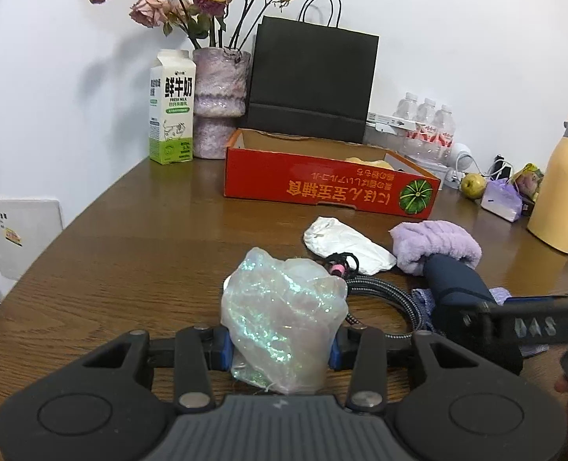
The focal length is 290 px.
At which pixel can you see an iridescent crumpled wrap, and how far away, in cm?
(283, 318), 11.0 cm

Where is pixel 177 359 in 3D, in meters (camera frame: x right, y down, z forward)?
(-0.031, 0.037, 0.076)

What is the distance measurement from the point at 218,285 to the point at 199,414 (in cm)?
18.2

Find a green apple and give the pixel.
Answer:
(473, 185)

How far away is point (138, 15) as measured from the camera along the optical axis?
1.142 feet

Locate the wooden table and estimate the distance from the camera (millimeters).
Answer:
(125,255), 246 millimeters

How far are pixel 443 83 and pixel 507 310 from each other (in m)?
0.794

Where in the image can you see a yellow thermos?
(563, 189)

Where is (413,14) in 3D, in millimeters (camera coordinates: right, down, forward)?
(345, -584, 574)

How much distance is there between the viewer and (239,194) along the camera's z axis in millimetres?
400

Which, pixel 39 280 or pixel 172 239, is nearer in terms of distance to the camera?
pixel 39 280

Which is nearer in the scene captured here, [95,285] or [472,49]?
[95,285]

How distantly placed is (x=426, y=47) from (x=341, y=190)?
58.3cm

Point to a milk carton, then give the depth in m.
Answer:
(171,110), 0.494 m

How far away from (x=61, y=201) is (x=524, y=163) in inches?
61.47

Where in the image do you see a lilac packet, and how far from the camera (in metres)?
(502,200), 0.552 metres

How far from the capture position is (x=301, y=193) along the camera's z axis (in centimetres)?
40.5

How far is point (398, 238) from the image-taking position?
28.6 cm

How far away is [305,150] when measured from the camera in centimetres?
59.6

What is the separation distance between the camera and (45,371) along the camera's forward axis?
11.9 cm

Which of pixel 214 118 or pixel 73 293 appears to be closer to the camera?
pixel 73 293

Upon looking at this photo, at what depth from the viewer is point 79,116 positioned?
0.597 m

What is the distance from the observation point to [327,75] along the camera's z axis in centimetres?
54.5
